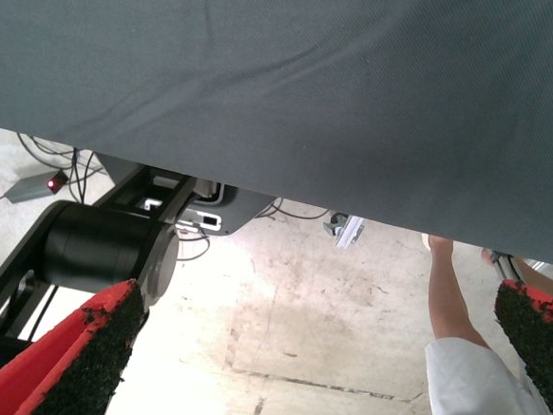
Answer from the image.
Depth-wise, how much farther is pixel column 439, row 188 than pixel column 429, row 28? I need it in inches.
2.1
Please determine how far apart pixel column 402, row 89 and pixel column 532, row 88 are. I need it in inches.
2.4
Pixel column 439, row 188 from pixel column 195, row 18, distance? I need it in inches.
6.3
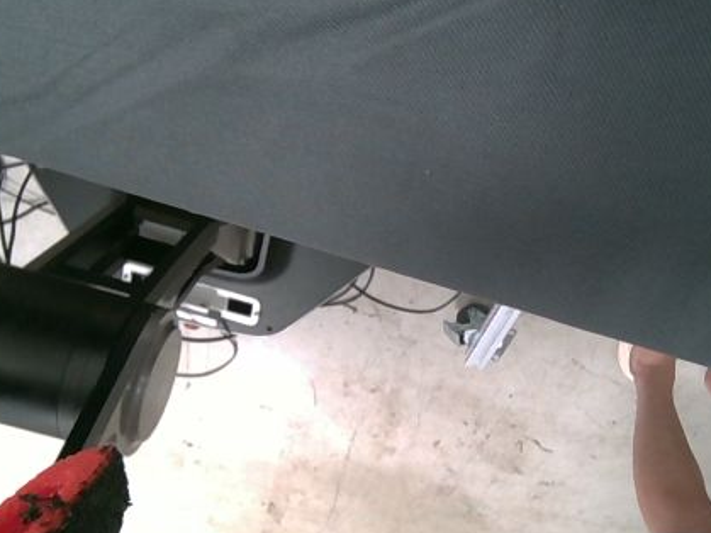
Depth-wise, how much farther is pixel column 486, row 525 than pixel column 374, row 82? I need it in inches.
63.0
Please determine how far apart pixel column 438, row 467 and pixel column 486, row 525 are. I need it in inches.
11.3
Pixel column 576, row 116 from pixel column 143, row 109, distance? I need it in inches.
4.8
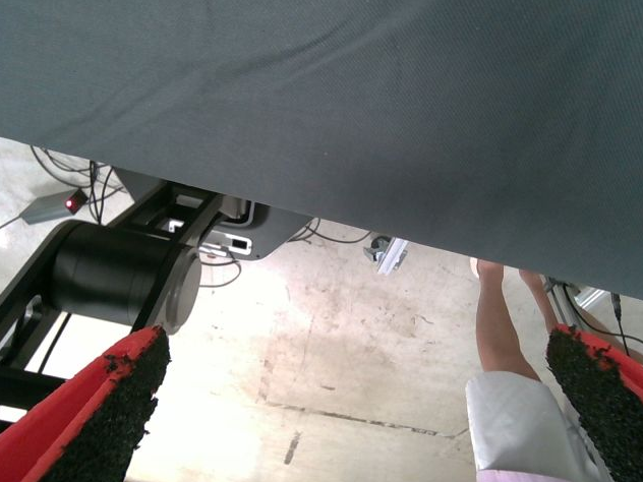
Depth-wise, how much farther is pixel column 323, row 277 than pixel column 611, row 413? I need it in inches.
55.8
Please determine how far apart pixel column 611, row 413 and pixel column 477, row 244 are. I need it in inches.
5.8
Pixel column 88, row 172 from pixel column 207, row 204, distance? I need it in inches.
32.6
